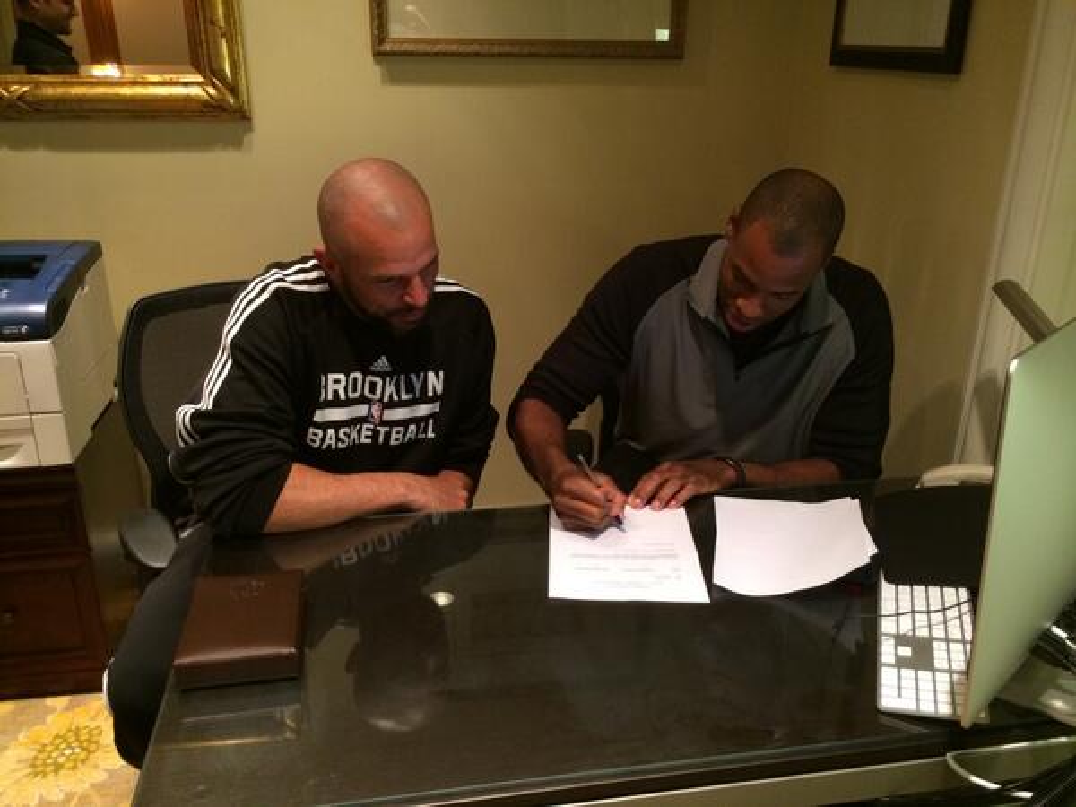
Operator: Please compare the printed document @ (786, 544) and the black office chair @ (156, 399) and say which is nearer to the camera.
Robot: The printed document
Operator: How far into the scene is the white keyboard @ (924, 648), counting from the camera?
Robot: About 155 centimetres
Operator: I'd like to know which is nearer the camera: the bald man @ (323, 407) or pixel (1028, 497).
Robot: Pixel (1028, 497)
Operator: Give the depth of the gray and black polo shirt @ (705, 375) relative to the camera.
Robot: About 220 centimetres
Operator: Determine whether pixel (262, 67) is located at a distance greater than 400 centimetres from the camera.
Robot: No
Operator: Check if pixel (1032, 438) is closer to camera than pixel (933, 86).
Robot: Yes
